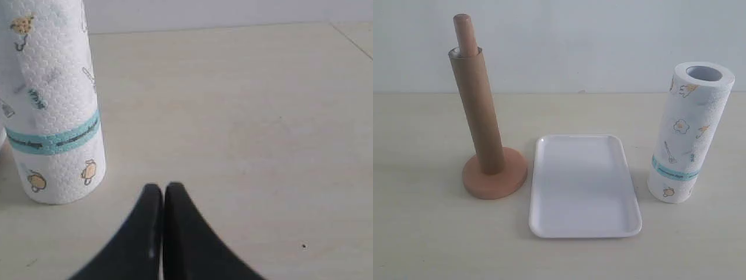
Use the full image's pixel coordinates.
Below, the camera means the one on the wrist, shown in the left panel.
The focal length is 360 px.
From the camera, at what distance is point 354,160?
1.294 ft

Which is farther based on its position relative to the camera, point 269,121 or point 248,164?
point 269,121

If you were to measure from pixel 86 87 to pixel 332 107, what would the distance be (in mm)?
317

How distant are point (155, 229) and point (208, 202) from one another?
262 millimetres

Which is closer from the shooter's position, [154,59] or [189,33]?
[154,59]

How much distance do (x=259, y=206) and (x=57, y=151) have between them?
18.7 centimetres

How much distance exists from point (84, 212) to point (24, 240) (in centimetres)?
5.4

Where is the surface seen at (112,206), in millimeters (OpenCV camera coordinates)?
(-69, 61, 342)

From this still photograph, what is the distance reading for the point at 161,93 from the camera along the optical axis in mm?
497

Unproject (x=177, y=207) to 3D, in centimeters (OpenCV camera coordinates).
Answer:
(-0.3, 1.8, 10.1)

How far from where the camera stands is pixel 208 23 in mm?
664

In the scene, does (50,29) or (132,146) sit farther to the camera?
(132,146)

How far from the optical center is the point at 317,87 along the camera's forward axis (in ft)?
1.669

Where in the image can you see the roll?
(42, 75)

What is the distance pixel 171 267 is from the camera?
92 millimetres

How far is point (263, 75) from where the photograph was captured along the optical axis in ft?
1.760

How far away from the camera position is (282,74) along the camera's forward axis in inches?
21.20

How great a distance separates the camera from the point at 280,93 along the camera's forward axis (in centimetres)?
49.7
